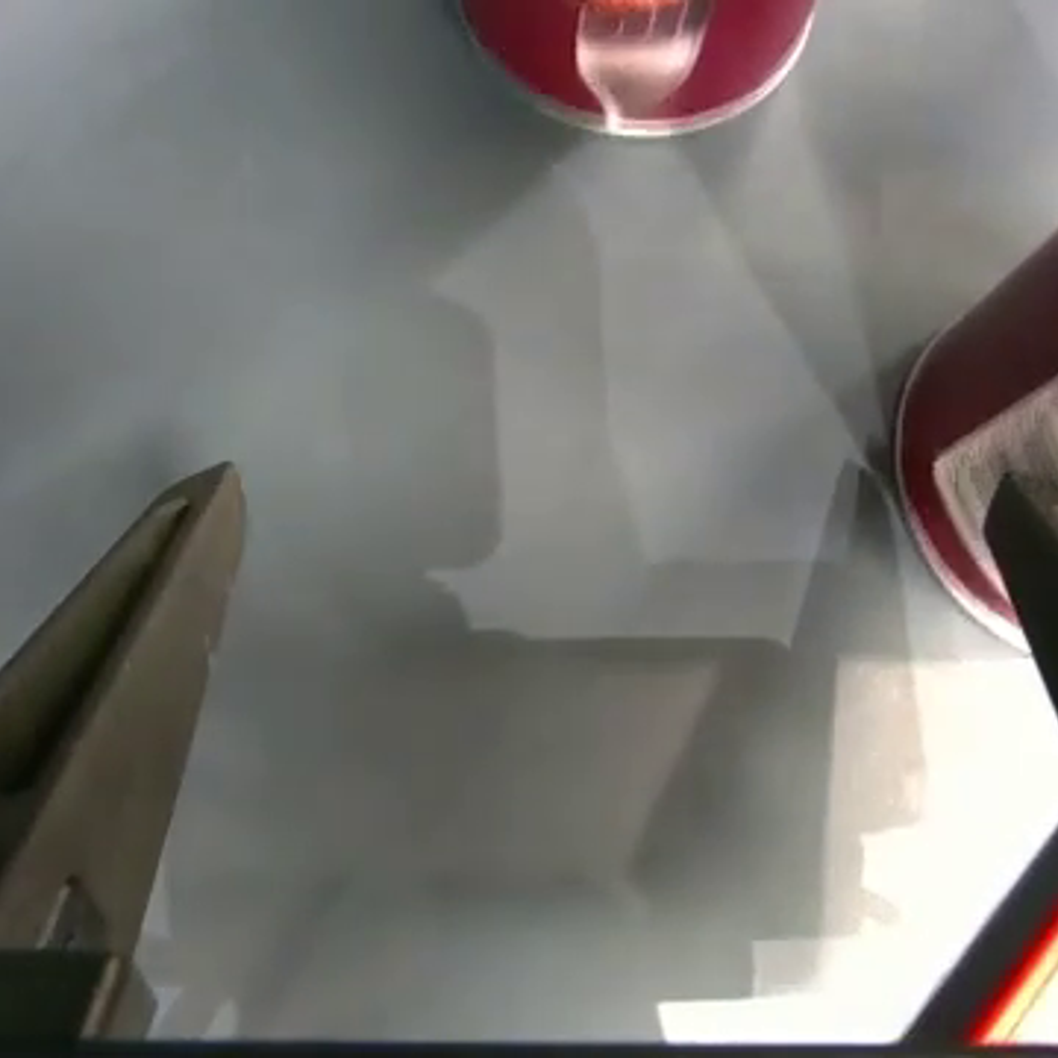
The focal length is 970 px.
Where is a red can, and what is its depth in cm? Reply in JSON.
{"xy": [642, 69], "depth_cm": 15.8}
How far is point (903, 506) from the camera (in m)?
0.158
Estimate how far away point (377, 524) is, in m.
0.154
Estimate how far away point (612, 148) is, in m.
0.172
